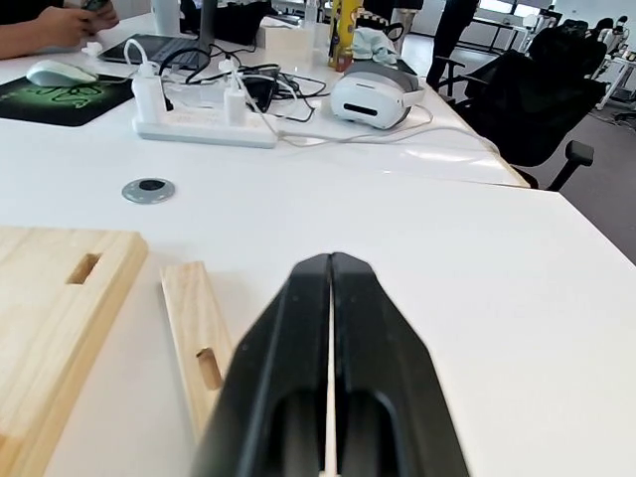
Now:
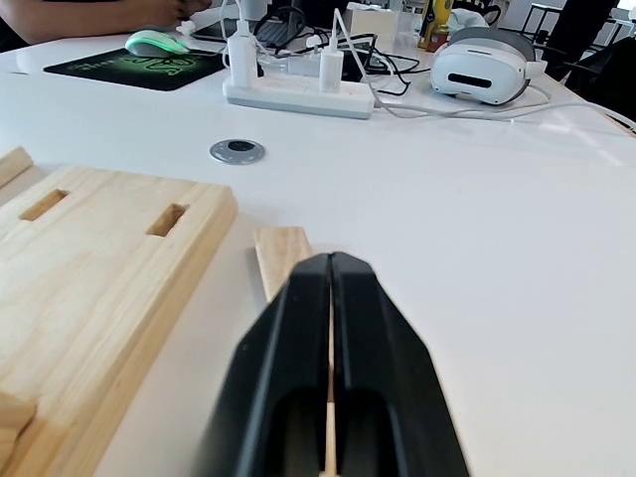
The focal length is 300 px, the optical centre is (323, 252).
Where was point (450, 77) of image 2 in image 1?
[345, 106]
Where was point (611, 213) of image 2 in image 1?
[452, 222]
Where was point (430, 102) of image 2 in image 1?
[330, 129]
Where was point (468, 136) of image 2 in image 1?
[356, 162]
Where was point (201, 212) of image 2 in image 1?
[113, 258]
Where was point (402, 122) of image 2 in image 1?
[303, 150]
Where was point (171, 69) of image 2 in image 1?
[78, 100]
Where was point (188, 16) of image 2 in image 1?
[94, 33]
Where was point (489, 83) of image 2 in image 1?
[375, 112]
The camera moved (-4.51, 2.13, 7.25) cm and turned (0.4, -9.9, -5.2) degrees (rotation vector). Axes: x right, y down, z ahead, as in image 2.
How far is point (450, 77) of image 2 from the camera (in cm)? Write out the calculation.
Same point in image 1: (345, 106)
Lens distortion: small
Corrected for the turn = (345, 106) rotated by (-0.4, 9.9, 5.2) degrees = (412, 109)
Disparity in x = 412 - 450 = -38 px
Pixels from centre = 412 - 323 = 89 px
Depth = (focal length * move right - pixels from centre * move ahead) / disparity = (300 * (-4.51) - 89 * 7.25) / (-38) = (-1353 - 645.25) / (-38) = -1998.25 / (-38) = 52.6 cm
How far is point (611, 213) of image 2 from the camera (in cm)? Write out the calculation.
Same point in image 1: (452, 222)
Lens distortion: small
Corrected for the turn = (452, 222) rotated by (-0.4, 9.9, 5.2) degrees = (521, 237)
Disparity in x = 521 - 611 = -90 px
Pixels from centre = 521 - 323 = 198 px
Depth = (focal length * move right - pixels from centre * move ahead) / disparity = (300 * (-4.51) - 198 * 7.25) / (-90) = (-1353 - 1435.5) / (-90) = -2788.5 / (-90) = 31.0 cm
